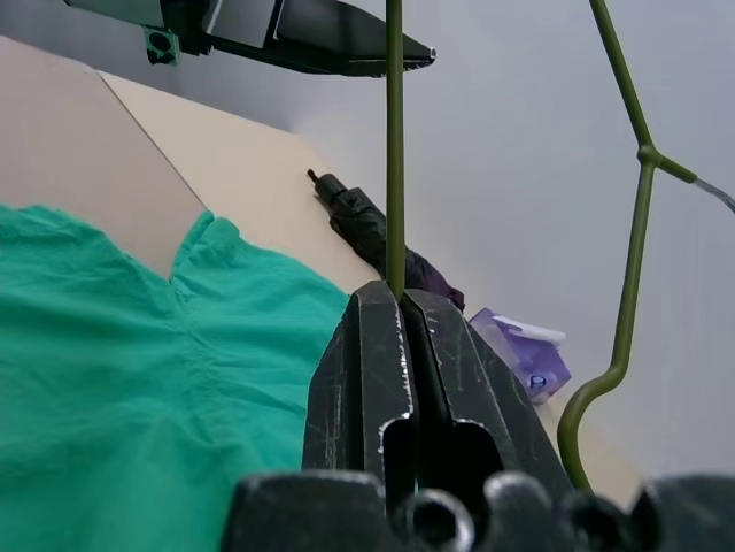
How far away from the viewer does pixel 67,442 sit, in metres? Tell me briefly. 0.210 m, roughly.
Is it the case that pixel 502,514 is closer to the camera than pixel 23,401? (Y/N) Y
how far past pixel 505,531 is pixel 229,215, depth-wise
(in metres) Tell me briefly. It's 0.451 m deeper.
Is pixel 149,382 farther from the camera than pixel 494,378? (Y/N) Y
